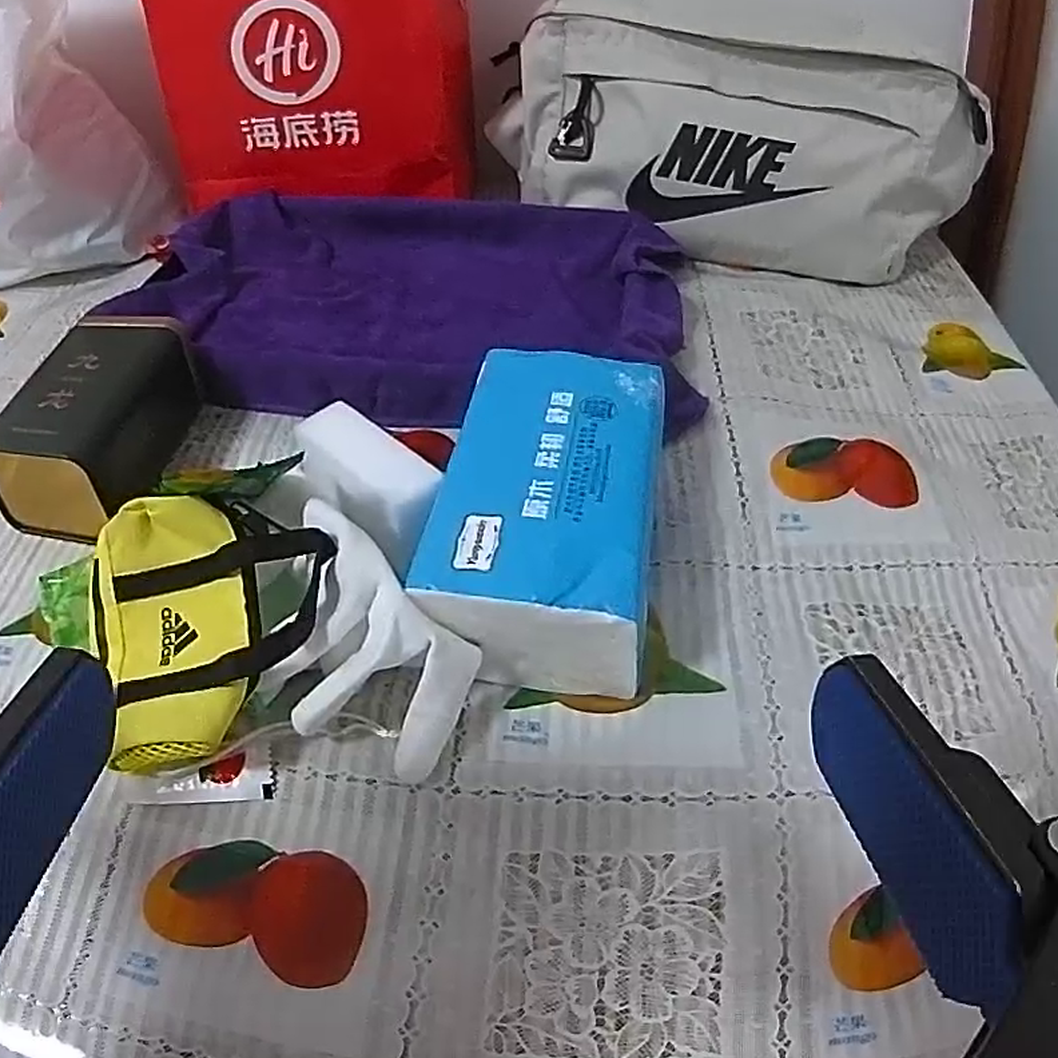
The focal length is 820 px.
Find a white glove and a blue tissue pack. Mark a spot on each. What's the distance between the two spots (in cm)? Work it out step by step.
White glove: pixel (369, 624), depth ≈ 29.8 cm
Blue tissue pack: pixel (540, 528), depth ≈ 31.2 cm
Gap in the image plane ≈ 7.3 cm
Depth gap = 31.2 - 29.8 = 1.4 cm
Straight-line distance = √(gap in the image plane² + depth gap²) = √(7.3² + 1.4²) = 7.4 cm
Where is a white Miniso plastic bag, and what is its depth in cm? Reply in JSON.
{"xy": [14, 166], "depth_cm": 52.9}
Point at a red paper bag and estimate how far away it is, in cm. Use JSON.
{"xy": [310, 27], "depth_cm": 53.6}
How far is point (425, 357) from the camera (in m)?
0.498
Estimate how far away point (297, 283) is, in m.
0.580
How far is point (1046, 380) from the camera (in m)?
0.615
